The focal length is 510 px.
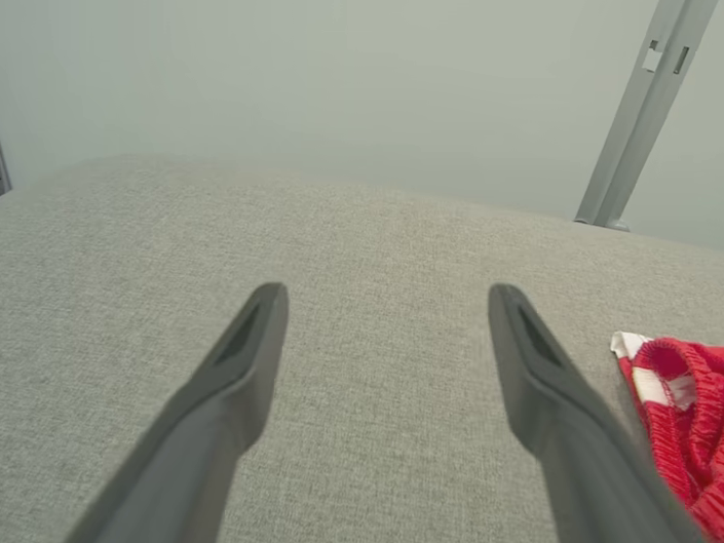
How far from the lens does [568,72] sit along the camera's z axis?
24.77 inches

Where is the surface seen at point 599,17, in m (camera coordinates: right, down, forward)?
(0.284, -0.304, 0.588)

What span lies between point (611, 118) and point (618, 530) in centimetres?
70.4

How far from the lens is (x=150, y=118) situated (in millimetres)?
708

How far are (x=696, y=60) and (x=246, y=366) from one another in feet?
2.352

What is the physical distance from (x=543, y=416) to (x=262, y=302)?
5.7 cm

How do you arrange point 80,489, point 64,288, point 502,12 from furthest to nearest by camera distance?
point 502,12, point 64,288, point 80,489

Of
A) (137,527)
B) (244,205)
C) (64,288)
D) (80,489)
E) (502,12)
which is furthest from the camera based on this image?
(502,12)

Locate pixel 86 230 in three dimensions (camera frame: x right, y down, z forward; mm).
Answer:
(-172, -26, 316)

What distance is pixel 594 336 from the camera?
284 mm

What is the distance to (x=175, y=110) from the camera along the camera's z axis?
70.0 centimetres

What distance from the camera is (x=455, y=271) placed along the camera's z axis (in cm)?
32.1

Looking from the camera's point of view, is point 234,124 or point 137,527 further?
point 234,124

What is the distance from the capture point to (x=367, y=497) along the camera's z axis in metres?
0.191

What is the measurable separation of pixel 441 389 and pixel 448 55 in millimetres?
520

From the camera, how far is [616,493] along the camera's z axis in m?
0.066

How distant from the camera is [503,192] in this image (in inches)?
28.70

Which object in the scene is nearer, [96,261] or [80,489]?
[80,489]

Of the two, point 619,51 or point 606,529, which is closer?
point 606,529

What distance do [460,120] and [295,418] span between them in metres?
0.558

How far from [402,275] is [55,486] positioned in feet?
0.663

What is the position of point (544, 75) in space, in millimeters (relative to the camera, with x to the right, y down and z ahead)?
(234, -251, 634)

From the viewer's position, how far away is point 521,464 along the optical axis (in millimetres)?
210
